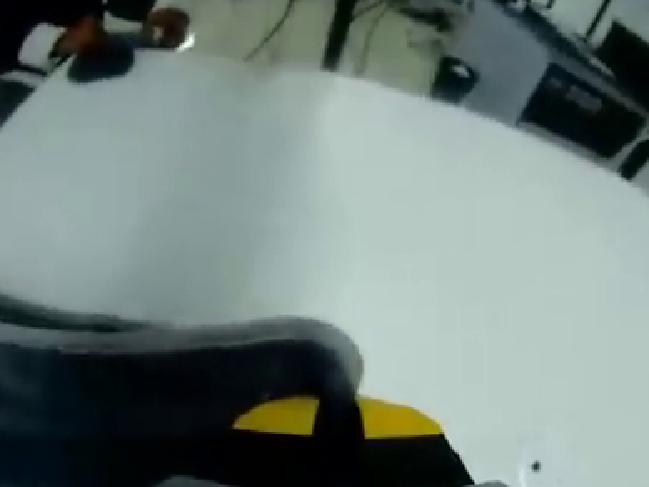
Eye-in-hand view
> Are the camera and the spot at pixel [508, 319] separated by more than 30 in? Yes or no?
No
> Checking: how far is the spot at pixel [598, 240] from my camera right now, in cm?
38.9 cm
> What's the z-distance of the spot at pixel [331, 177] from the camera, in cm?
32.6 cm
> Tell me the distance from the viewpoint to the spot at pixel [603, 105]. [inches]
59.4 in
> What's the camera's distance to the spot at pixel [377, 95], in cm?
44.1 cm
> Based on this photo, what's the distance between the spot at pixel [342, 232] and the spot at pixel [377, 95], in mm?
247 mm
